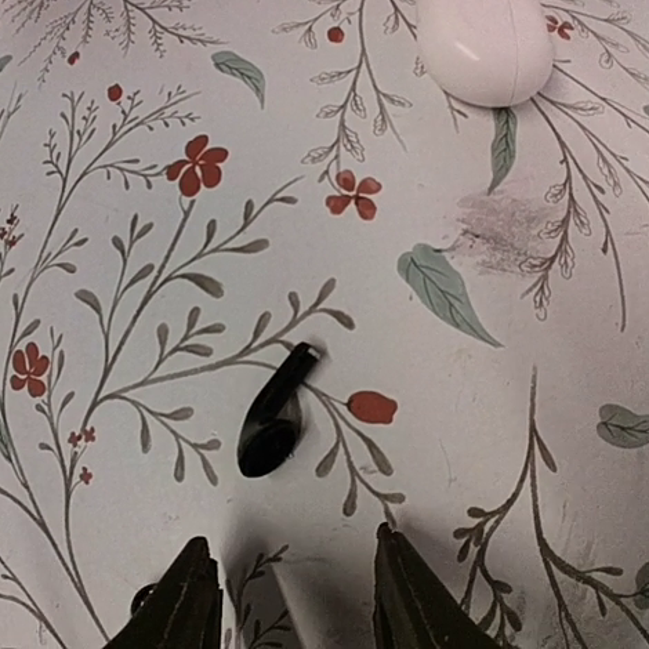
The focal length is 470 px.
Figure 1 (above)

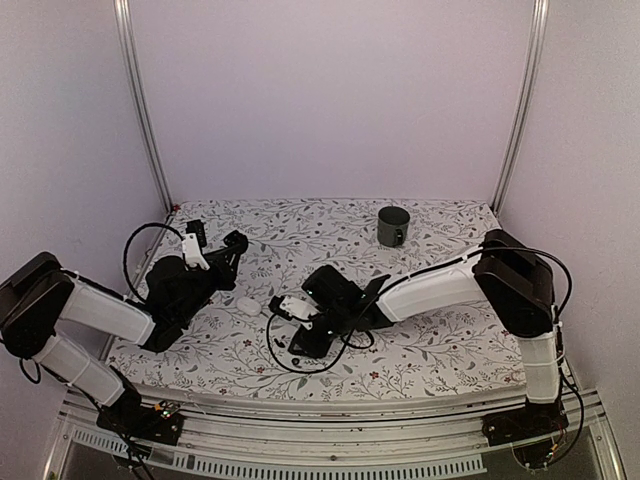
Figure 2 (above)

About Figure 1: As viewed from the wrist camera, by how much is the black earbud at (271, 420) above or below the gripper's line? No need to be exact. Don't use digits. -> up two centimetres
